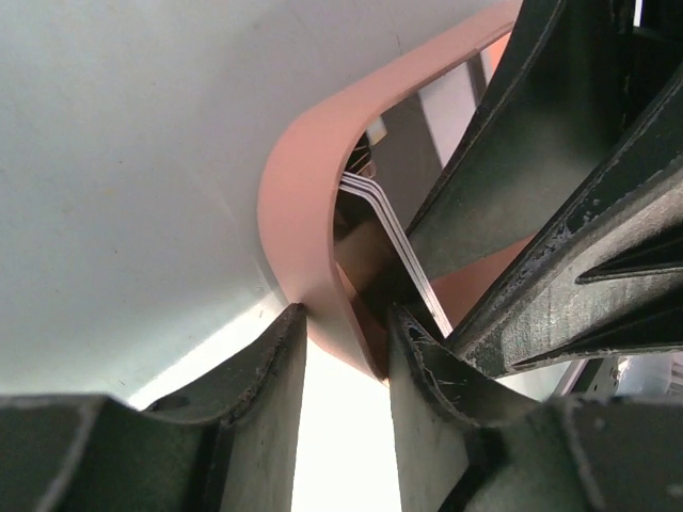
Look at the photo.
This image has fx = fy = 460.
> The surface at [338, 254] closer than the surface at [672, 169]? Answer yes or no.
no
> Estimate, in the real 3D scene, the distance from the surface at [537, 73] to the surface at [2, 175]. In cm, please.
13.0
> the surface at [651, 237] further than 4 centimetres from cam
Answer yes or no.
yes
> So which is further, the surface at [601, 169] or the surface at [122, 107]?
surface at [122, 107]
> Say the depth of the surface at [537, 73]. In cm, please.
11.4
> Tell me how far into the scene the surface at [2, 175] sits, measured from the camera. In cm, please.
10.5
